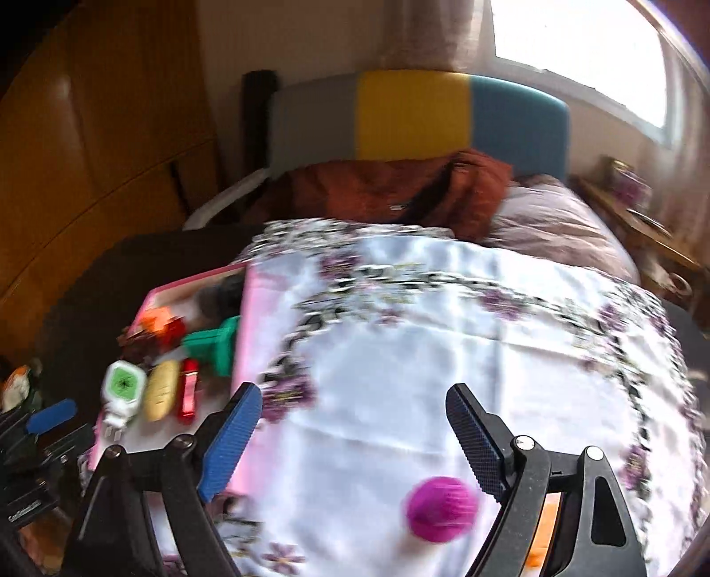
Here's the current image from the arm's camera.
[INFO] estimated 3D distance, the box at <249, 320> to the point at <391, 360> (metres): 0.16
[INFO] depth to the box at <249, 320> (metres): 0.28
[INFO] closer: the point at <320, 360> or the point at <503, 304>: point at <320, 360>
